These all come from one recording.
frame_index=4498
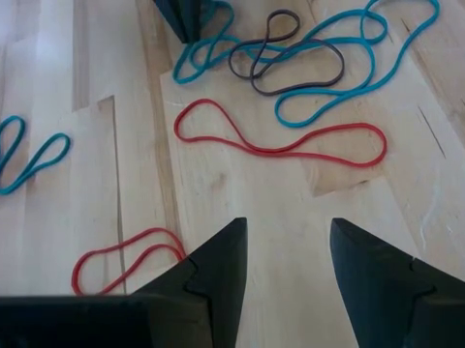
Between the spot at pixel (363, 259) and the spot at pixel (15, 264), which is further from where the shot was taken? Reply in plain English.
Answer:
The spot at pixel (15, 264) is deeper.
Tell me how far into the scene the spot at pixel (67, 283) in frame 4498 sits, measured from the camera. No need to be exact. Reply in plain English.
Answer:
223 millimeters from the camera.
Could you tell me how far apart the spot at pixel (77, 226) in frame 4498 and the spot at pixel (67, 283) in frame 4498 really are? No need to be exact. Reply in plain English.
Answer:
39 millimeters or so.
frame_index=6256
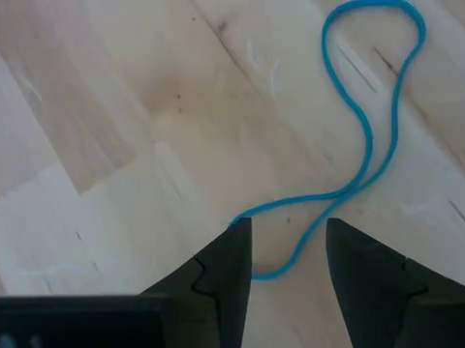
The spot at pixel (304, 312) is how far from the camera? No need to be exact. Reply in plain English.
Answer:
It's about 114 millimeters away.
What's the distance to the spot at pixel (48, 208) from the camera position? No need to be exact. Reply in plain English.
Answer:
I'd say 138 millimeters.
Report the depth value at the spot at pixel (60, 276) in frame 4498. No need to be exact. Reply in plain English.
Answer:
About 227 millimeters.
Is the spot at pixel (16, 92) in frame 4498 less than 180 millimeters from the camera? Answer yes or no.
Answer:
No
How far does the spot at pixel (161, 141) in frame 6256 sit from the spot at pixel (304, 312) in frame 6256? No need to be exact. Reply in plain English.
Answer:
It's about 90 millimeters.
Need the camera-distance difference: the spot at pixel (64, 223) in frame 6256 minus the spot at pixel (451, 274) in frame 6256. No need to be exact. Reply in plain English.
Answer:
The spot at pixel (64, 223) in frame 6256 sits 27 millimeters further back.
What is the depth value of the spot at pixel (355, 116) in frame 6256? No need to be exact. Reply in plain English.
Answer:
The camera is 127 millimeters from the spot at pixel (355, 116) in frame 6256.
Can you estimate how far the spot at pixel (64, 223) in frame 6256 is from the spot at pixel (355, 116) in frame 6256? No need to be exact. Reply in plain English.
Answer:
About 129 millimeters.
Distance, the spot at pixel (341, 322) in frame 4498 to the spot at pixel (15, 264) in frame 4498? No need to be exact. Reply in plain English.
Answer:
Estimated: 234 millimeters.
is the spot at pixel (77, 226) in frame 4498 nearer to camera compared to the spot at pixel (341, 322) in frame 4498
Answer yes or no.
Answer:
No
